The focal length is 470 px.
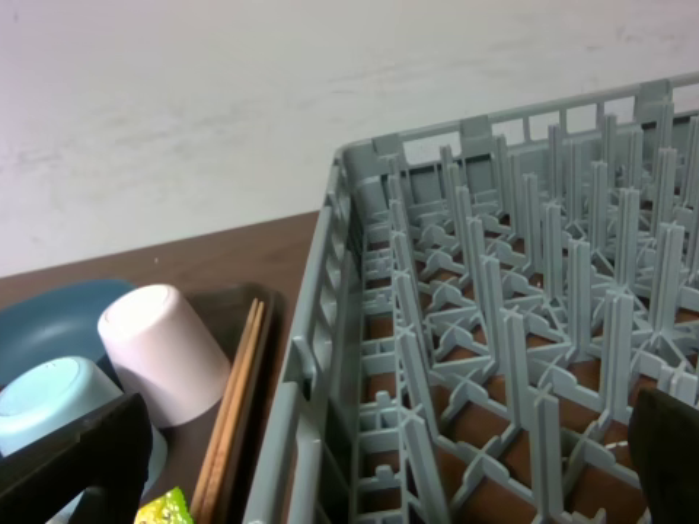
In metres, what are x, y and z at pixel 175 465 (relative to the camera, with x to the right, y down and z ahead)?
(-0.112, 0.132, 0.317)

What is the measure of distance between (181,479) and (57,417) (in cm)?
8.6

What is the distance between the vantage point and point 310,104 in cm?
55.6

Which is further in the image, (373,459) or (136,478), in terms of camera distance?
(136,478)

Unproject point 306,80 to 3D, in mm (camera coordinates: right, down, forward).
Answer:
(-48, -207, 544)

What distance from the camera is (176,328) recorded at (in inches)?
12.88

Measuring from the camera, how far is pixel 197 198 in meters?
0.617

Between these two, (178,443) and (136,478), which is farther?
(178,443)

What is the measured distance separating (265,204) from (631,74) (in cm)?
47.3

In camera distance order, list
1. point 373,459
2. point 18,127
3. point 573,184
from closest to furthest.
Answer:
point 373,459 → point 573,184 → point 18,127

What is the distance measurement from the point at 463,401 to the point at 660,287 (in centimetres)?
14.1

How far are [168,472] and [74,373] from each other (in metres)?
0.089

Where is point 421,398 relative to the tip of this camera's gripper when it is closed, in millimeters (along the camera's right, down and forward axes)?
(32, 41, 165)

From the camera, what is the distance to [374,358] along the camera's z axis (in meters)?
0.343

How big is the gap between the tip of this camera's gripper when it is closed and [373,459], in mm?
29

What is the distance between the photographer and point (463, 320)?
1.139 ft

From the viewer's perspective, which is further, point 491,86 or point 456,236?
point 491,86

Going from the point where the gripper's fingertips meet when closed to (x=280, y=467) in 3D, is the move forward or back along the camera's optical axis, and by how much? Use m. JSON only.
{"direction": "forward", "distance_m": 0.091}

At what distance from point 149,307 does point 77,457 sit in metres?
0.267

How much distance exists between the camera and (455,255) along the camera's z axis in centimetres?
43.1

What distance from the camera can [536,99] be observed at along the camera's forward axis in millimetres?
545

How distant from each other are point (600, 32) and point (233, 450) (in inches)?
21.99

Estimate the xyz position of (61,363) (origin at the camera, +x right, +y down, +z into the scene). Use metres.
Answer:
(-0.168, 0.060, 0.292)

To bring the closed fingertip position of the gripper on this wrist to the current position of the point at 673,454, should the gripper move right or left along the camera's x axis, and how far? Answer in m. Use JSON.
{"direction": "right", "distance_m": 0.045}

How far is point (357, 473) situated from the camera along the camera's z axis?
64mm

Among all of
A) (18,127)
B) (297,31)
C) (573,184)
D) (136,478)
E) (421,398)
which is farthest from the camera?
(18,127)

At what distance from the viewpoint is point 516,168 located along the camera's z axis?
1.445ft
